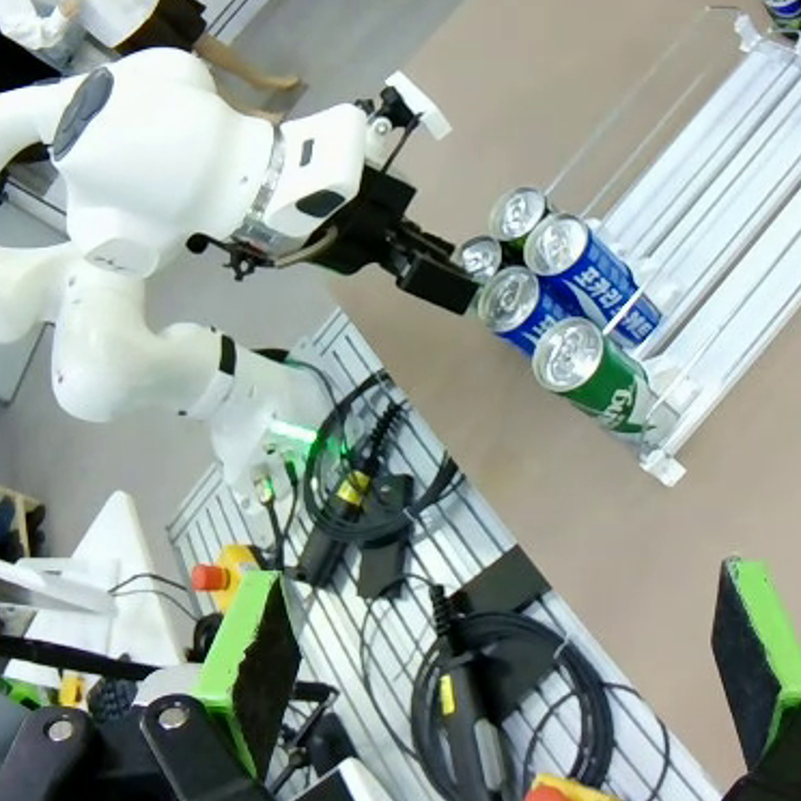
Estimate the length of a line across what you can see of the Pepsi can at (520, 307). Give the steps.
Actual size ≈ 4.7 cm
Edge pixels: (496, 332), (543, 285)
Size in the image = √((543 − 496)² + (332 − 285)²) = 66 px
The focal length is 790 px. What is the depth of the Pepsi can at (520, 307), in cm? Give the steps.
Depth = focal length × actual size / size in the image = 790 × 4.7 / 66 = 56.3 cm
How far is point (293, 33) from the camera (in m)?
3.544
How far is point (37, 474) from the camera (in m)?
3.328
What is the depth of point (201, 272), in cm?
302.0
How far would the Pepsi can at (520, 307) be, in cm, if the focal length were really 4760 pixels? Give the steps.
Depth = focal length × actual size / size in the image = 4760 × 4.7 / 66 = 339.0 cm
